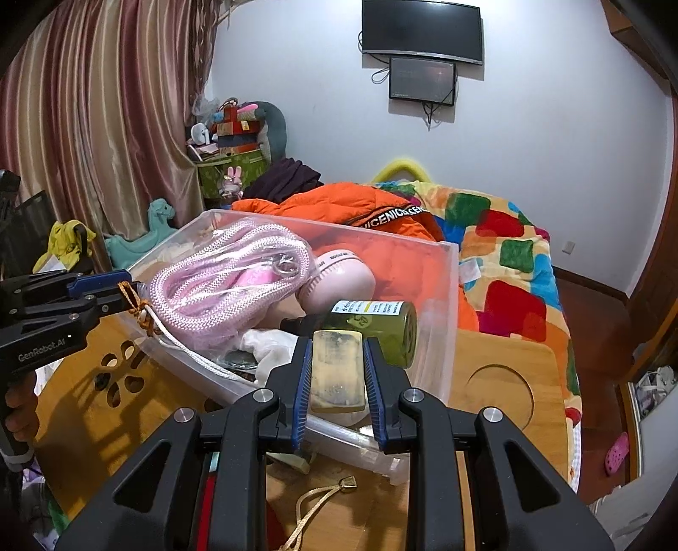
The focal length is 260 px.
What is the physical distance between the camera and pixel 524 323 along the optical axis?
1.353 feet

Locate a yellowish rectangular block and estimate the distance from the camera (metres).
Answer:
(338, 369), 0.107 metres

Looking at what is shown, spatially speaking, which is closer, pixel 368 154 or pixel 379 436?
pixel 379 436

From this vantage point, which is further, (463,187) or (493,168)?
(463,187)

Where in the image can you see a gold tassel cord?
(314,505)

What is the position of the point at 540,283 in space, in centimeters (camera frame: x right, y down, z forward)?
(49.9, 0.4, 48.8)

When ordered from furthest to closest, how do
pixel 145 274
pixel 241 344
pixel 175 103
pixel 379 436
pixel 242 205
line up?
pixel 175 103, pixel 242 205, pixel 145 274, pixel 241 344, pixel 379 436

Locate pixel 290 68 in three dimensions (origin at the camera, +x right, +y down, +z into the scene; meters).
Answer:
(-0.314, -1.507, 1.385)

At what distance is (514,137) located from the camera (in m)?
1.13

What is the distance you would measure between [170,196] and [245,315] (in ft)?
6.37

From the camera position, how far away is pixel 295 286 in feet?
0.56

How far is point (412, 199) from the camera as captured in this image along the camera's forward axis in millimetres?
896

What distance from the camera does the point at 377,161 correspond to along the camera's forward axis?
1605 millimetres

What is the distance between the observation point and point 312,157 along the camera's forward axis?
1748mm

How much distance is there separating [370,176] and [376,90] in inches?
24.06

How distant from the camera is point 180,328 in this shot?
12.5 cm

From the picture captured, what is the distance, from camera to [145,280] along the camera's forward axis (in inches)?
7.80

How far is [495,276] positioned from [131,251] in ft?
6.24

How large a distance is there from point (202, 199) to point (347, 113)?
1.21 meters

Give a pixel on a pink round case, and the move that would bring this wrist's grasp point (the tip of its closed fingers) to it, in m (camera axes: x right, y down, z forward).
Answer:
(339, 280), offset (0.003, -0.037, 0.054)

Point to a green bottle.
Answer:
(382, 331)
